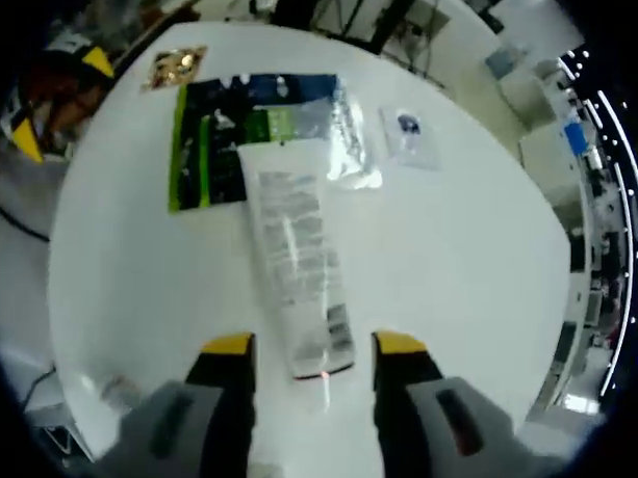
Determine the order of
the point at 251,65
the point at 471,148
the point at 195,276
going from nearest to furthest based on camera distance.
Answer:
1. the point at 195,276
2. the point at 251,65
3. the point at 471,148

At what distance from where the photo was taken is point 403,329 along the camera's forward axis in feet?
0.508

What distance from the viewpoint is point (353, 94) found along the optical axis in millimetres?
165

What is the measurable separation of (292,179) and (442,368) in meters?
0.222

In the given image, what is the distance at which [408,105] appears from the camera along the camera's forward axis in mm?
182

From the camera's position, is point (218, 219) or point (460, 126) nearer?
point (218, 219)

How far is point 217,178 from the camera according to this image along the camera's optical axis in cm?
13.1

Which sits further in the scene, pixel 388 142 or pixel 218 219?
pixel 388 142

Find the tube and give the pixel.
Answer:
(292, 266)

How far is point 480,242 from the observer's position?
0.612 feet

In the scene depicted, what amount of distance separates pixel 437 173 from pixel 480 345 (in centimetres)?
20.2

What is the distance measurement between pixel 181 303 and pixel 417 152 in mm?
228

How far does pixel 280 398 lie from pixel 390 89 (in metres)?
0.297

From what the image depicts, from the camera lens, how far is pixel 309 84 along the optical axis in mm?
155

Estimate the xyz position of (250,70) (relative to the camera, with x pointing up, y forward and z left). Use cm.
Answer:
(15.3, 14.6, 6.1)

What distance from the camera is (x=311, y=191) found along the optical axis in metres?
0.145

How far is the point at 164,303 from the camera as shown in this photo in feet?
0.381

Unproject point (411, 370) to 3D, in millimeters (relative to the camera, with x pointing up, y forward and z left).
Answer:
(-51, 67, -36)
